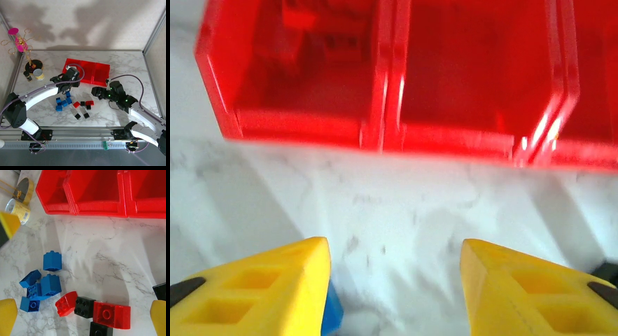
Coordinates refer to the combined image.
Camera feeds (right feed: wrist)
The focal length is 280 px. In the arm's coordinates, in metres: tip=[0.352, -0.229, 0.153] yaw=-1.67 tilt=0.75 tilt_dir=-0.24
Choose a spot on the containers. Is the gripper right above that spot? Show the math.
Containers: at (387, 91)
Spot straight below the gripper: (373, 238)
Error right in the picture ≈ 0.002 m
Error up in the picture ≈ 0.097 m
Picture right, in the arm's axes = (cos(yaw), sin(yaw)) = (cos(-1.67), sin(-1.67)) = (-0.099, -0.995)
Picture up, in the arm's axes = (-sin(yaw), cos(yaw)) = (0.995, -0.099)
Move = error right × picture right + error up × picture up = 0.002 × (-0.099, -0.995) + 0.097 × (0.995, -0.099) = (0.096, -0.012) m
Target = tip + move = (0.352, -0.229) + (0.096, -0.012) = (0.448, -0.241) m
Distance to move = √(0.096² + (-0.012)²) = 0.097 m
Lined up (within 0.02 m)? 0.097 ≥ 0.02, so no
